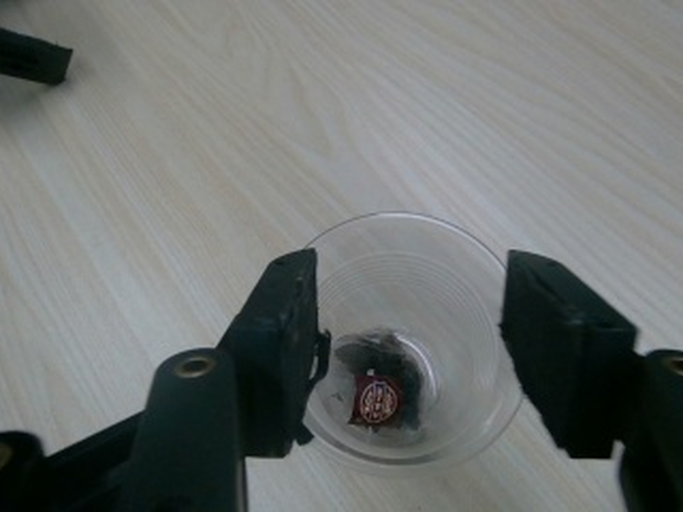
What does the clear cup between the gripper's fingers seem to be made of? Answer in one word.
Plastic
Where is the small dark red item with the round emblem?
It is inside the clear cup, at the bottom.
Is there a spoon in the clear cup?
No, there is no spoon in the cup.
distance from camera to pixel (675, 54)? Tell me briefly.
Pixel (675, 54) is at a depth of 27.2 centimetres.
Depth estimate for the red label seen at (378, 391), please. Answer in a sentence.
Relative to the camera, the red label seen at (378, 391) sits at a depth of 17.4 centimetres.
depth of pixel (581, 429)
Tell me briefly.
Looking through the camera, pixel (581, 429) is about 7.2 centimetres away.
